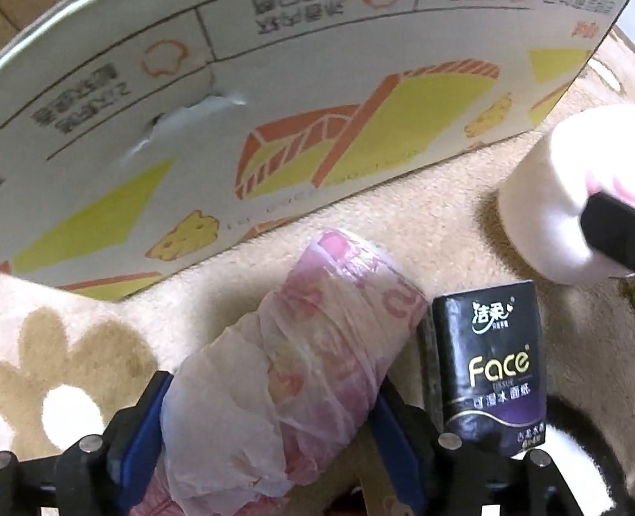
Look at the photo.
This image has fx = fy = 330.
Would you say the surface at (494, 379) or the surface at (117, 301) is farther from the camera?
The surface at (117, 301).
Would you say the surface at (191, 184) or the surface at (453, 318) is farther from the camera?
The surface at (453, 318).
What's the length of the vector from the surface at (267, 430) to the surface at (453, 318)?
6.6 centimeters.
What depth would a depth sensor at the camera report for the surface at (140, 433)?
7.0 centimeters.
